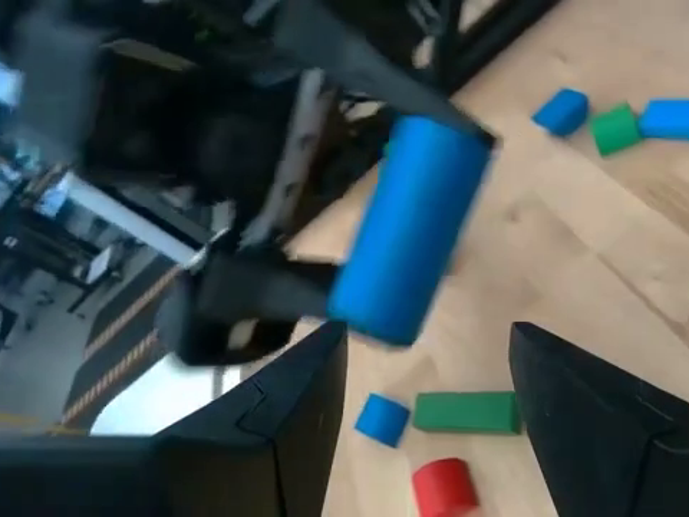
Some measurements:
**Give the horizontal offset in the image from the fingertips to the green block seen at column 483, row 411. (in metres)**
Right: 0.046 m

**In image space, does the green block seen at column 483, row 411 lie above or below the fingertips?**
Below

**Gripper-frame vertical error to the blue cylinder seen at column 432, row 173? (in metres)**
Up: 0.035 m

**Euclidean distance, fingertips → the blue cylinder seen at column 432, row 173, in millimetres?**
Around 48 mm

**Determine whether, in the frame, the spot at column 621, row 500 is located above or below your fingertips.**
Below

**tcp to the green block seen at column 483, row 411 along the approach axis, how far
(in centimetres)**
Around 14.8 cm

